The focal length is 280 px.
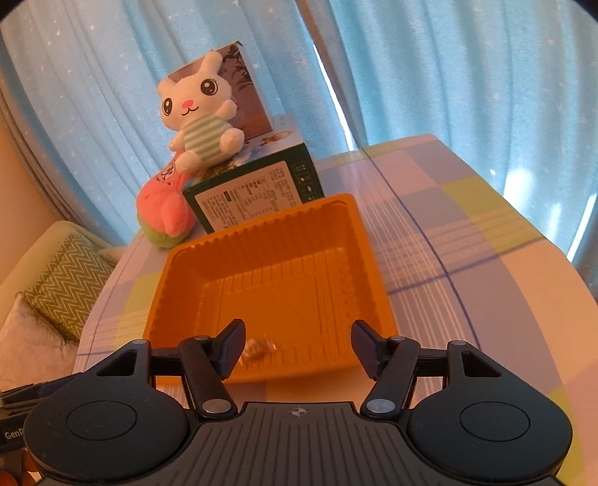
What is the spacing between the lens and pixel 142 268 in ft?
1.741

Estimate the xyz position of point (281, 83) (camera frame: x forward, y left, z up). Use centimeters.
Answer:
(53.0, 3.6, 38.3)

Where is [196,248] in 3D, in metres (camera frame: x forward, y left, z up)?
(0.376, 0.142, 0.014)

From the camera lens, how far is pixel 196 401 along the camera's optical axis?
0.192 ft

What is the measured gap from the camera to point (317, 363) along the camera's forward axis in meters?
0.207

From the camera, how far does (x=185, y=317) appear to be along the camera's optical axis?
351 mm

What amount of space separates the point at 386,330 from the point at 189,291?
0.923ft

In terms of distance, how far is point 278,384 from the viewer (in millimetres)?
268

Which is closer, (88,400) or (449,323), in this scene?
(88,400)

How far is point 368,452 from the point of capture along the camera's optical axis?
0.043 meters

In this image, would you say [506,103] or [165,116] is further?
[506,103]

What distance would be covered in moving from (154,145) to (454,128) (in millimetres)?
846

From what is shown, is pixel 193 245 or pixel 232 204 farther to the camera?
pixel 232 204

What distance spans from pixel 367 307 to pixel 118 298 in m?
0.486

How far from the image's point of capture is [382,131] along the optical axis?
0.633 metres

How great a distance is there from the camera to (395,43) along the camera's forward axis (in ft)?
1.508

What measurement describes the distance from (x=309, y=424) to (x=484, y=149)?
758 millimetres

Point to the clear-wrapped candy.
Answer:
[259,348]
